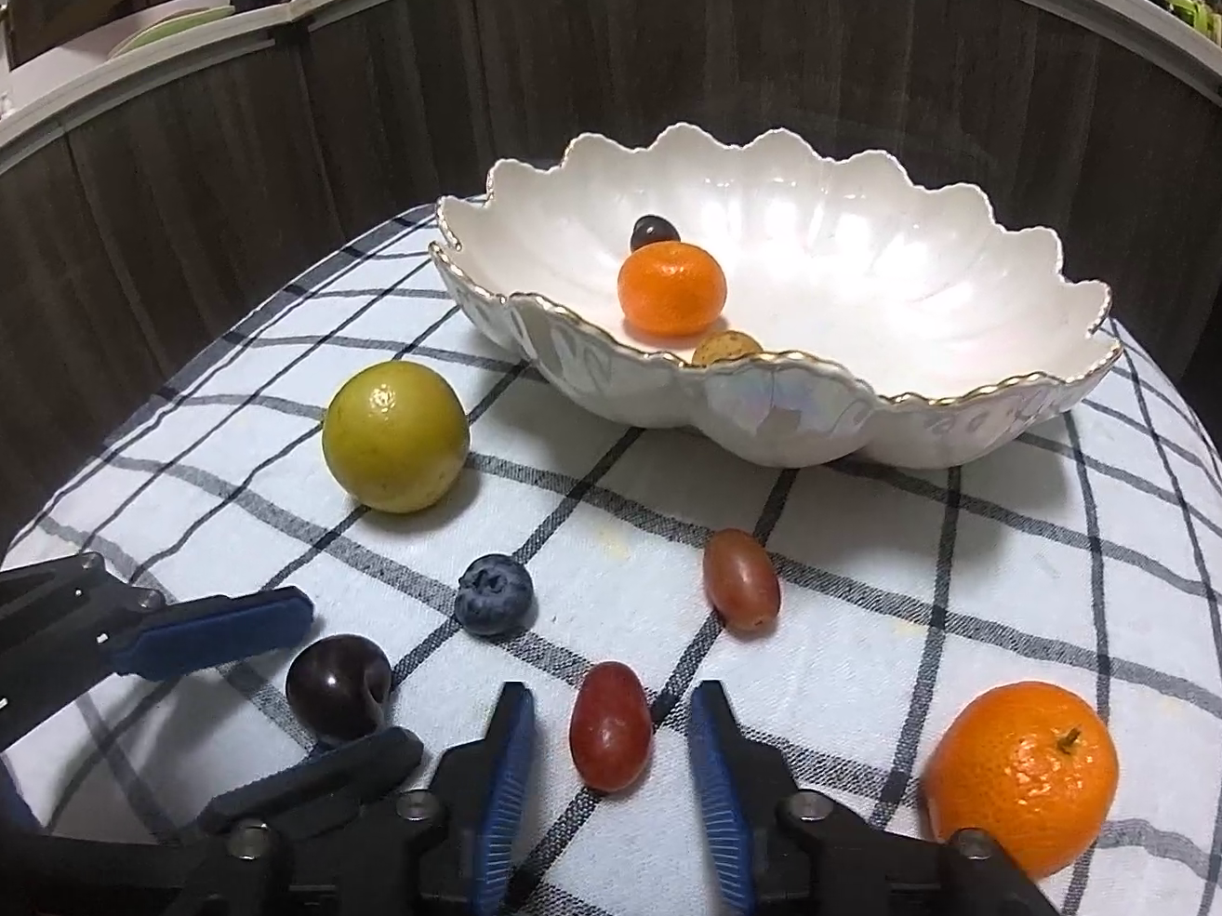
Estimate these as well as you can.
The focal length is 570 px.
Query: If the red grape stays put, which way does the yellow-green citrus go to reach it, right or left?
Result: right
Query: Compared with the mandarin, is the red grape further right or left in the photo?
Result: left
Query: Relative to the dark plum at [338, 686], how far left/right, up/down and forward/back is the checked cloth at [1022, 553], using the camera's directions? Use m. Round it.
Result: 0.20 m right / 0.03 m up / 0.04 m forward
